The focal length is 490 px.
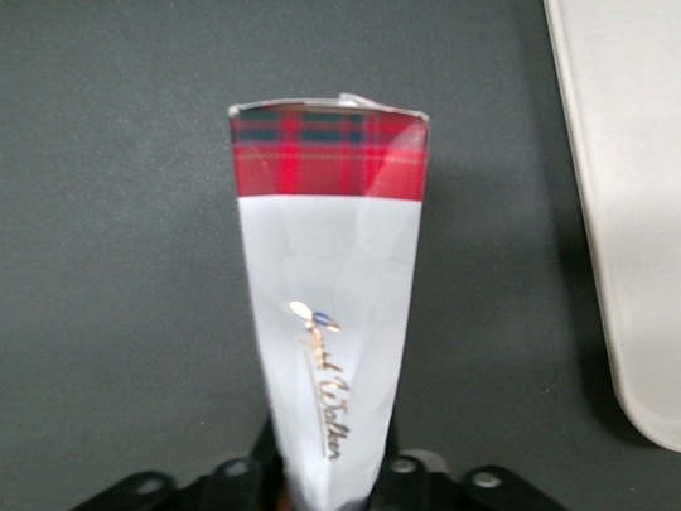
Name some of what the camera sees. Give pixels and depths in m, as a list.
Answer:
- box (331, 288): 0.098 m

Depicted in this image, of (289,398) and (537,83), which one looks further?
(537,83)

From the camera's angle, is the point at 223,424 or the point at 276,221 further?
the point at 223,424

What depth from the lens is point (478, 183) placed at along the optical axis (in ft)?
0.639

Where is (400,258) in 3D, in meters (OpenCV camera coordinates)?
(0.012, 0.001, 0.101)

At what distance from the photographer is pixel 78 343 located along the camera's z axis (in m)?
0.210

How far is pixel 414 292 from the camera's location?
20.0cm

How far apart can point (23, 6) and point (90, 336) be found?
133mm

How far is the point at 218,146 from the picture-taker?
7.90 inches

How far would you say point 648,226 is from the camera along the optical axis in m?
0.189

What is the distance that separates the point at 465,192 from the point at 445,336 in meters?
0.059

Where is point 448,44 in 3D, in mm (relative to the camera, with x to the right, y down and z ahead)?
(42, -83, 191)

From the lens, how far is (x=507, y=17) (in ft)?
0.619

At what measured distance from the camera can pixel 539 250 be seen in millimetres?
195

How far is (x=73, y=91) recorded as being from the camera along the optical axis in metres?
0.202

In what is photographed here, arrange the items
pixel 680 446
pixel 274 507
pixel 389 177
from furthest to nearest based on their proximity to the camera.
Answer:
pixel 680 446
pixel 274 507
pixel 389 177

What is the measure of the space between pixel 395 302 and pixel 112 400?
0.532ft

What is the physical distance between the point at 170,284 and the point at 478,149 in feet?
0.449
